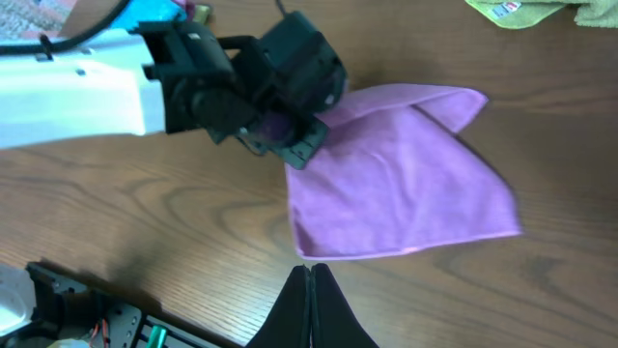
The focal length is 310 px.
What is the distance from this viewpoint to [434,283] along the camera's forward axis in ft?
1.219

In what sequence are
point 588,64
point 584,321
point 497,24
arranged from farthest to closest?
point 497,24 → point 588,64 → point 584,321

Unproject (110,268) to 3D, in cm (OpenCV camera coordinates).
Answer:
(-33.7, 16.5, 53.5)

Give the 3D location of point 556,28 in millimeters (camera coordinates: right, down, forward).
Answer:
(342, -196, 423)

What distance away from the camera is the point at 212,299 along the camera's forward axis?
1.496 ft

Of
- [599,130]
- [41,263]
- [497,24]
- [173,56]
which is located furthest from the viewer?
[41,263]

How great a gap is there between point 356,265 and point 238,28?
50.9 cm

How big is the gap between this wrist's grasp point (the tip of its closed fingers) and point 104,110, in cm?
19.5

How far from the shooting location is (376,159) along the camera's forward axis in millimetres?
445

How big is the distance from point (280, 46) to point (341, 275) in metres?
0.288

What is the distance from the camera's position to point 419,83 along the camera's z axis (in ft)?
1.518

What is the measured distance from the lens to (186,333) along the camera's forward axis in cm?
43.2

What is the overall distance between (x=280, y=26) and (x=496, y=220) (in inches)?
12.84

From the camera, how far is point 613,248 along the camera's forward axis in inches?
12.94

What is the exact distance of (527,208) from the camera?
36.6cm

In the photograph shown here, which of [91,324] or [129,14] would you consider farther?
[129,14]

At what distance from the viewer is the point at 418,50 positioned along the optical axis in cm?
48.2

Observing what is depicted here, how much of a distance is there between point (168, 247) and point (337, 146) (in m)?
0.319

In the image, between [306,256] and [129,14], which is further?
[129,14]

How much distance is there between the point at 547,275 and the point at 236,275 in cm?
38.6

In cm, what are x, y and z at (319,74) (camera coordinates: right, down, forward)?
(1.2, -8.8, 28.2)

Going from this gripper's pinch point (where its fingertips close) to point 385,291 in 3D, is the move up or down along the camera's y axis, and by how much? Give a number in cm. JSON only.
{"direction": "down", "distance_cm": 11.2}

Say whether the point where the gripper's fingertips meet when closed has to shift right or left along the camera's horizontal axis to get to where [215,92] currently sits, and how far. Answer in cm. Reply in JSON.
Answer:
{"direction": "left", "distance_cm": 6.6}

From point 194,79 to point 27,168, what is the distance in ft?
2.425

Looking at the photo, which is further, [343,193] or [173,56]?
[343,193]

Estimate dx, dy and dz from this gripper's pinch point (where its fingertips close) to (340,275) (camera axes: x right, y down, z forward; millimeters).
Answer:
(45, 99, 315)

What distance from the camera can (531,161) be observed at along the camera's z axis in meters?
0.380
